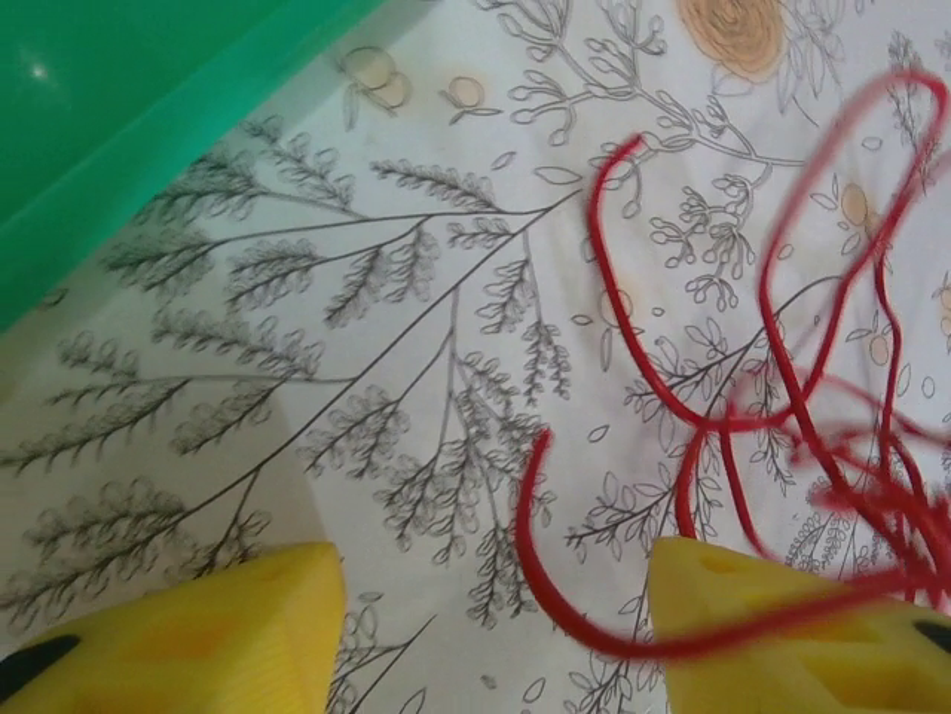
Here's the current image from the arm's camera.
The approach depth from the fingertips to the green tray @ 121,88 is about 3 cm.
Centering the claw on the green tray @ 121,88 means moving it 6 cm left and 7 cm up.
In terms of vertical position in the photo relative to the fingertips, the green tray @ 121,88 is further up.
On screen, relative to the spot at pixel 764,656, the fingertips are higher.
